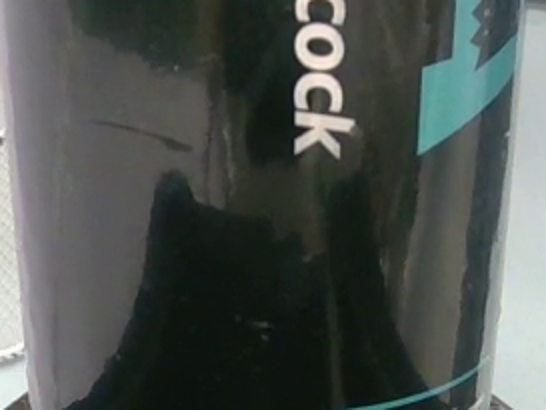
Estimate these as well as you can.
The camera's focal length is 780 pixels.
does the surface at (219, 111) sit further than 5 inches away from the lens
Yes or no? -> no
What's the as-the-crow-flies distance from the surface at (219, 111) to the surface at (117, 145)? -> Somewhere around 0.5 inches.
In this picture, how far from the camera is the surface at (105, 351)? -> Roughly 3.3 inches.
Where along the depth axis is the surface at (117, 145), counting from the camera? -> Approximately 3.1 inches.
